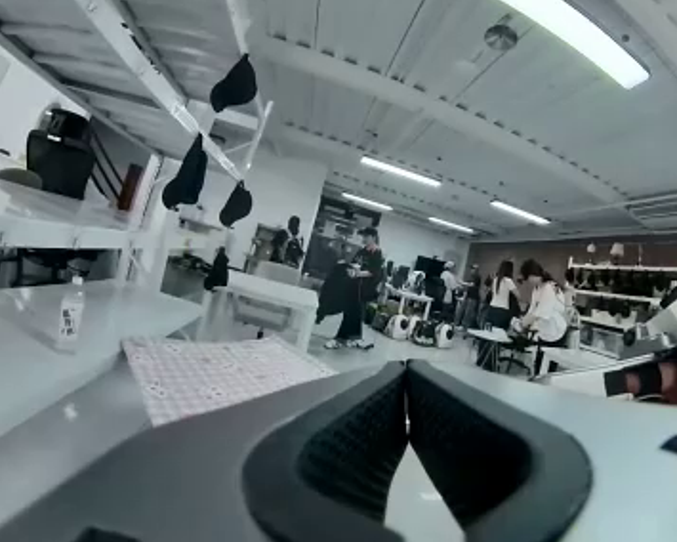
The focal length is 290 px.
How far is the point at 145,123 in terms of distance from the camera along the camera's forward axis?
3.483 ft

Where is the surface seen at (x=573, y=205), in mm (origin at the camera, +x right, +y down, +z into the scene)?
(3583, -899, 3440)

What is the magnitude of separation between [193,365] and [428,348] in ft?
12.741

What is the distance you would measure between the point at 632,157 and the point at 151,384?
394.2 centimetres

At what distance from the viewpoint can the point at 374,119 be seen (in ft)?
10.283

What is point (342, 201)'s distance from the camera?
4.552 m

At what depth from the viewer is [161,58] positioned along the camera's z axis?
125.0cm

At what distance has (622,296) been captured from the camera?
8.948ft

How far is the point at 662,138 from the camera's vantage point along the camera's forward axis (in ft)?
4.545

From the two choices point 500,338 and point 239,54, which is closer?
point 239,54

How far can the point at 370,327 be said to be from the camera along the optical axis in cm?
485.3

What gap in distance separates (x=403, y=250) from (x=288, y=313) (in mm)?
2535

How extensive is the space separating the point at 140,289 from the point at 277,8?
7.575ft

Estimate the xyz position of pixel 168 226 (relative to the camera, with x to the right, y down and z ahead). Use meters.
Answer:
(-1.149, -0.264, 1.860)

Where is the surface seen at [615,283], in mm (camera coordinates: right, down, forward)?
(3700, 349, 2879)

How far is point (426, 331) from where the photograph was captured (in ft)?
14.578

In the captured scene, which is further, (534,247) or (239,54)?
(534,247)

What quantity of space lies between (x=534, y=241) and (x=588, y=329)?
1.735 meters

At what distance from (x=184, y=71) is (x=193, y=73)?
2.87 inches

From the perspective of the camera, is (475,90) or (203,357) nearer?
(203,357)

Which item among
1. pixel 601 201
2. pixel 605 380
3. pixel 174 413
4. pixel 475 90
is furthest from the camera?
pixel 601 201

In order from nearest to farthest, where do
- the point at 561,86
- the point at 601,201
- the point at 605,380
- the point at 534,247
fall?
1. the point at 605,380
2. the point at 561,86
3. the point at 601,201
4. the point at 534,247

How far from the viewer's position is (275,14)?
1862 mm
